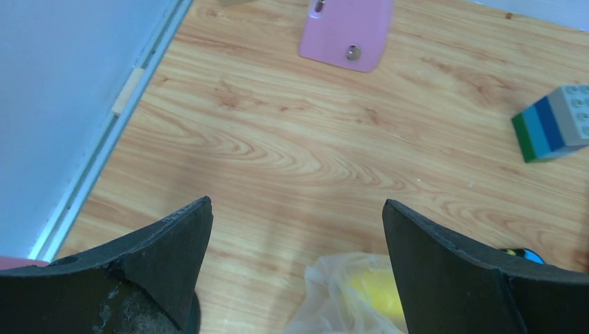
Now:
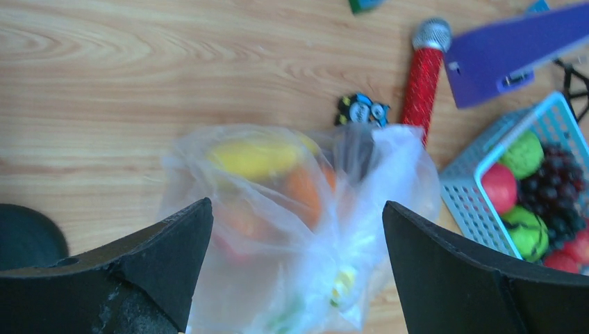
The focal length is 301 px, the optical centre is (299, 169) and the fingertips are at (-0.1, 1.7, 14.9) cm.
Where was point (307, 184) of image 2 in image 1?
out of view
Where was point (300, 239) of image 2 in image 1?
out of view
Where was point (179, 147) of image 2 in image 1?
[325, 262]
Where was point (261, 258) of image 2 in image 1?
out of view
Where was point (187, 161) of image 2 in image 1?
[329, 278]
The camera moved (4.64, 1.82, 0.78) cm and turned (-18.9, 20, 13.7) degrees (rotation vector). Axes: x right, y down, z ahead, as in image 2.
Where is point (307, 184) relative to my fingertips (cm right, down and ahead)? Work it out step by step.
In image 1: out of view, so can't triangulate
Depth by eye ≈ 25.7 cm
Right of the camera = (x − centre x) × depth ÷ focal length = (307 − 299) × 25.7 ÷ 301 = 0.7 cm
Down from the camera = (y − centre y) × depth ÷ focal length = (184 − 169) × 25.7 ÷ 301 = 1.3 cm
Offset = (right, down, depth) − fingertips = (0.7, 1.3, 25.7) − (-0.1, 1.7, 14.9) = (0.8, -0.4, 10.8) cm
If I closed now, would that point be between the fingertips? no
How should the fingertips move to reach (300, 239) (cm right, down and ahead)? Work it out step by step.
In image 1: out of view, so can't triangulate
Depth by eye ≈ 23.9 cm
Right of the camera = (x − centre x) × depth ÷ focal length = (300 − 299) × 23.9 ÷ 301 = 0.1 cm
Down from the camera = (y − centre y) × depth ÷ focal length = (239 − 169) × 23.9 ÷ 301 = 5.6 cm
Offset = (right, down, depth) − fingertips = (0.1, 5.6, 23.9) − (-0.1, 1.7, 14.9) = (0.2, 3.9, 9.0) cm
If I closed now, would that point be between the fingertips? no
